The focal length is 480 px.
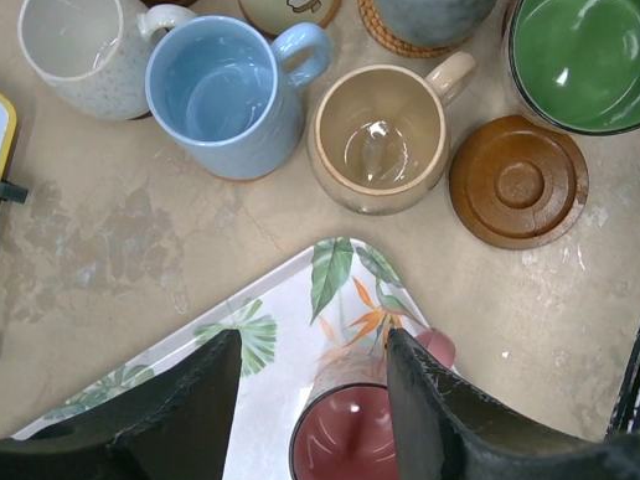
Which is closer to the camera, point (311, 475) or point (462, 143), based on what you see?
point (311, 475)

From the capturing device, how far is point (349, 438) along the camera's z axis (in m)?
0.364

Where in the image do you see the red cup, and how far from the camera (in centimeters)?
(352,460), 34.6 centimeters

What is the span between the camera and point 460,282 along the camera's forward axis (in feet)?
1.295

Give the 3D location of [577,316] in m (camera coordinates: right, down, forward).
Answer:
(0.211, 0.063, 0.383)

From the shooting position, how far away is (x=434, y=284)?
15.61 inches

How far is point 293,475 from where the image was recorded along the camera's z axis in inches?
10.84

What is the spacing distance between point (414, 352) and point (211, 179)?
1.097 ft

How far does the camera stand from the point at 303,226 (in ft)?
1.349

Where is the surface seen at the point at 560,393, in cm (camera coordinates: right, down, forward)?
(19.7, 12.6, 38.1)

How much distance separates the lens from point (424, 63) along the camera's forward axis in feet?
1.338

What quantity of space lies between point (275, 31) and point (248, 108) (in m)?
0.067

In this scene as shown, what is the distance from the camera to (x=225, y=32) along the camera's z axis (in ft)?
1.139

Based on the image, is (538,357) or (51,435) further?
(538,357)

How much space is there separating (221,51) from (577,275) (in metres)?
0.335

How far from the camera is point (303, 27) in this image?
33.5 cm

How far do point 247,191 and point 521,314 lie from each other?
0.251m

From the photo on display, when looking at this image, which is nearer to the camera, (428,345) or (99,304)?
(428,345)
